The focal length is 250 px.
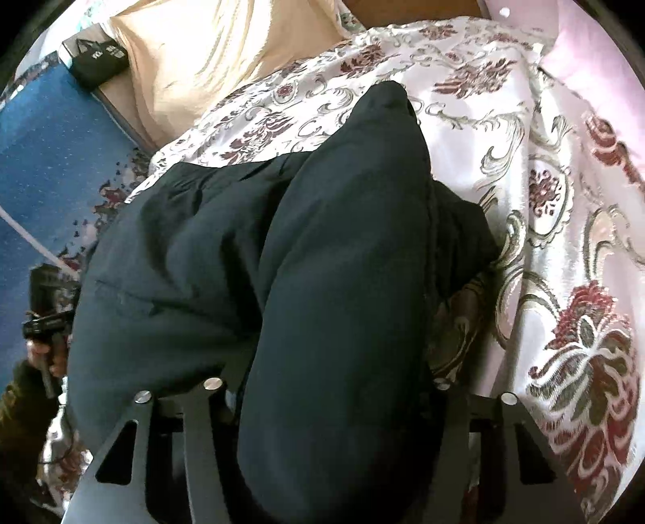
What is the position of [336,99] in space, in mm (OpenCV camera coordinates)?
(17, -262, 308)

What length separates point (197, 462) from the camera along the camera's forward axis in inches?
1.59

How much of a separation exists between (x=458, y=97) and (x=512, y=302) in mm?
246

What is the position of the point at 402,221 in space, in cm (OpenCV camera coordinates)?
(2.3, -1.6, 7.1)

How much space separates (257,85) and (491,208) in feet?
2.823

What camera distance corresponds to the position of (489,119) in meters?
0.157

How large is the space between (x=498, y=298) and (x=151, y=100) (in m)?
1.490

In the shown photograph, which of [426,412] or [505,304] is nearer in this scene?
[426,412]

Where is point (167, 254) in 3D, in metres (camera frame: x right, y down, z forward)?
(-0.099, -0.012, 0.133)

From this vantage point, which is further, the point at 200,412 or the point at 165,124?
the point at 165,124

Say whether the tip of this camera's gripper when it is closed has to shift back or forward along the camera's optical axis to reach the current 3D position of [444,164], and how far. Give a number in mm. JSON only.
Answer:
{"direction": "forward", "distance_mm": 29}

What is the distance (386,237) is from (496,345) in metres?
0.080

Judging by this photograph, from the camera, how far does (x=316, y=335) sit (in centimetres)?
6.3

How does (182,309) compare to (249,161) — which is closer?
(182,309)

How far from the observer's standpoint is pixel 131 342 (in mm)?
114

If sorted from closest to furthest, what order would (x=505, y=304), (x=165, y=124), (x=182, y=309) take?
1. (x=505, y=304)
2. (x=182, y=309)
3. (x=165, y=124)

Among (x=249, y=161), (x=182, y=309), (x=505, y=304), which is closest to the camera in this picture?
(x=505, y=304)

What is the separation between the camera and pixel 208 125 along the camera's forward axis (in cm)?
54.3

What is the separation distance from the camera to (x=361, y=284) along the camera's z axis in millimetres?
65

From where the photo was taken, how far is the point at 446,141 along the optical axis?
0.169 meters

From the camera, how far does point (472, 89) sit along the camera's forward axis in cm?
19.7

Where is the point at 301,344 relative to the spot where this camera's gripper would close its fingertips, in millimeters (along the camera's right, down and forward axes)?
(-7, -17, -65)

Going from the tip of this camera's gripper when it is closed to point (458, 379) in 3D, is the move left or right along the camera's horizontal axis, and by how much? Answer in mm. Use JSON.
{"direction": "right", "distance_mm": 62}

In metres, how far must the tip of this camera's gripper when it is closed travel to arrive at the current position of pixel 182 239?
0.104

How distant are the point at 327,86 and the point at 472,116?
1.035 ft

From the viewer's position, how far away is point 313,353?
61mm

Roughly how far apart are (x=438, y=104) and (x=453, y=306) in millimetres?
228
